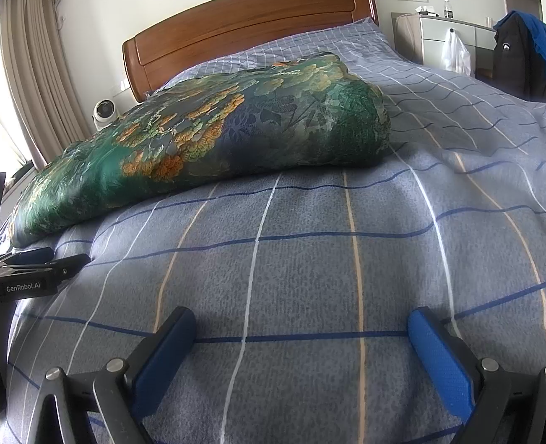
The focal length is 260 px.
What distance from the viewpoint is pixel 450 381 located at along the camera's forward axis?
0.182 feet

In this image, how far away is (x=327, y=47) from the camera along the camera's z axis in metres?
1.24

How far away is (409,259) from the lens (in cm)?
11.5

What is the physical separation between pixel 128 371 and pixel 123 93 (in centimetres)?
245.9

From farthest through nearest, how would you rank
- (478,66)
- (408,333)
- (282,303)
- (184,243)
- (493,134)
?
(478,66)
(493,134)
(184,243)
(282,303)
(408,333)

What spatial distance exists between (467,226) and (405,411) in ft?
0.34

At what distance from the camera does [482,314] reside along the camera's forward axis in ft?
0.27

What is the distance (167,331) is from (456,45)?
1.90 m

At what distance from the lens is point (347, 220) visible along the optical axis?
5.71 inches

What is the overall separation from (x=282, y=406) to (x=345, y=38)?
1.74m

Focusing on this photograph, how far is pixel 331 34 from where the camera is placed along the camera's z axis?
1307mm

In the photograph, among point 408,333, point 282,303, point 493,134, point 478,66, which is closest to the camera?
point 408,333

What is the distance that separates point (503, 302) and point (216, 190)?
7.93 inches

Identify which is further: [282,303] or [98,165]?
[98,165]

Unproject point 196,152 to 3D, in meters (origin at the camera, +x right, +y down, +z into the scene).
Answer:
(-0.059, -0.053, 0.187)

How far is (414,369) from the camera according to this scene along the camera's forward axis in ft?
0.25

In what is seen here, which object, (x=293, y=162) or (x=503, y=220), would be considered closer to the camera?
(x=503, y=220)

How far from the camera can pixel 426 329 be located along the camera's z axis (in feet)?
0.26

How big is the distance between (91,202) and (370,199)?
25.3 cm

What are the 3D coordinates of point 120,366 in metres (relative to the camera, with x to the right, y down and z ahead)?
(-0.051, 0.045, 0.063)

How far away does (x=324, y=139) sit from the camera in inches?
7.10

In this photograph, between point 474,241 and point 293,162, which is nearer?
point 474,241

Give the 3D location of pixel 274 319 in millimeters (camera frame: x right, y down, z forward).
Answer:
(0, 41, 104)
